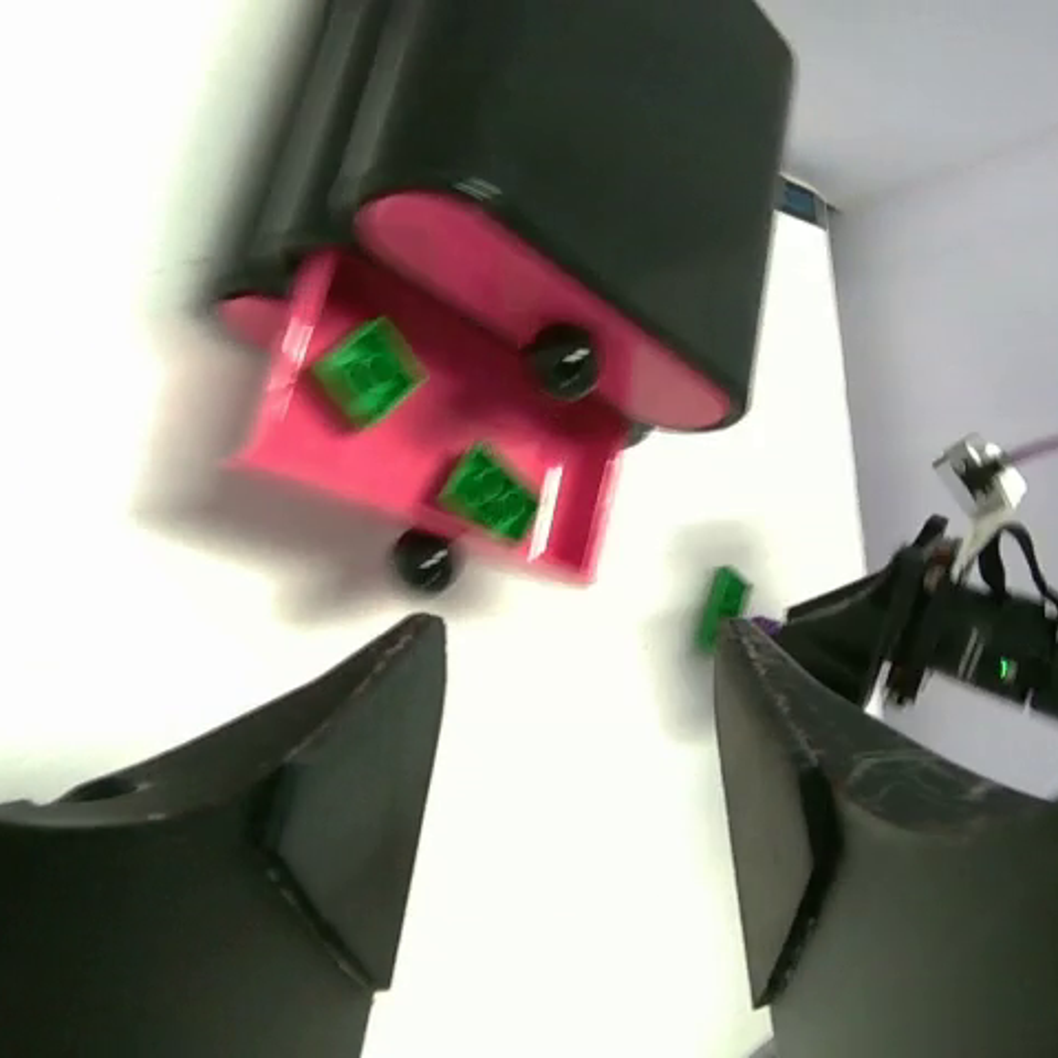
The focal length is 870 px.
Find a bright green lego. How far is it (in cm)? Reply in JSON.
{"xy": [371, 373], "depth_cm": 34.9}
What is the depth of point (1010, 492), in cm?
46.0
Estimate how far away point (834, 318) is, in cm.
81.4
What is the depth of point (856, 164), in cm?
76.6
